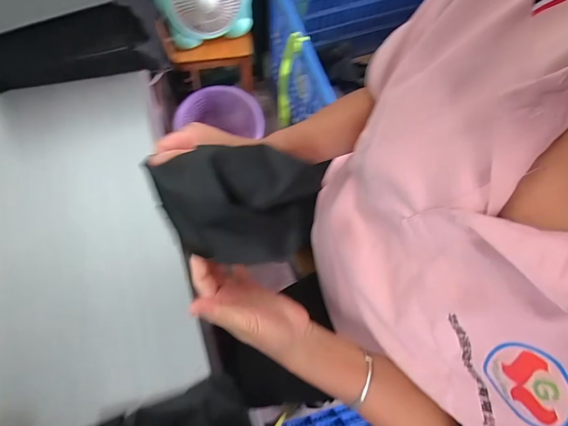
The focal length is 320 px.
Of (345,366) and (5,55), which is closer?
(345,366)

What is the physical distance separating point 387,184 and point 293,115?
95.4cm

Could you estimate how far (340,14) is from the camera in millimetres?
1164

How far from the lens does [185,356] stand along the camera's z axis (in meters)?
0.468

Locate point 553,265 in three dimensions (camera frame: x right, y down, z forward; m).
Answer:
(0.125, 0.025, 0.166)

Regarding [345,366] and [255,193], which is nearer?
[255,193]

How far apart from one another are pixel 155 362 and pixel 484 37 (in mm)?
511

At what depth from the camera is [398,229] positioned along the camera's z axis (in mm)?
297

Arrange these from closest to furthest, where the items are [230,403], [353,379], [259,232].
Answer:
[259,232] → [353,379] → [230,403]

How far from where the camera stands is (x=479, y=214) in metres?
0.210

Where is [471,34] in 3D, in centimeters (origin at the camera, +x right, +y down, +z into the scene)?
(12.2, -11.7, 22.6)

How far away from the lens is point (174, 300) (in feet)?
1.622

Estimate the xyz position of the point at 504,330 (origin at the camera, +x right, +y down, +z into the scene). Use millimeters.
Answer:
(133, 72, 213)

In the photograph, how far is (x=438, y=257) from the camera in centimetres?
25.6

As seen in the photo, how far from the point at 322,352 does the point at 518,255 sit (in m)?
0.212

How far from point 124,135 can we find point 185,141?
0.245 m

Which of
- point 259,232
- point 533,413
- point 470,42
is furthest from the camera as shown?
point 259,232

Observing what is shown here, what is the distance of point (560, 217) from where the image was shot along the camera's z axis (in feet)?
0.609

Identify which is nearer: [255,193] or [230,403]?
[255,193]

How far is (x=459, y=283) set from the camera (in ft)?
0.783

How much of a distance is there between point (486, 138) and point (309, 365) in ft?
0.814

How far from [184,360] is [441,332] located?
36.2 centimetres

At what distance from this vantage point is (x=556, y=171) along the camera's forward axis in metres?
0.185
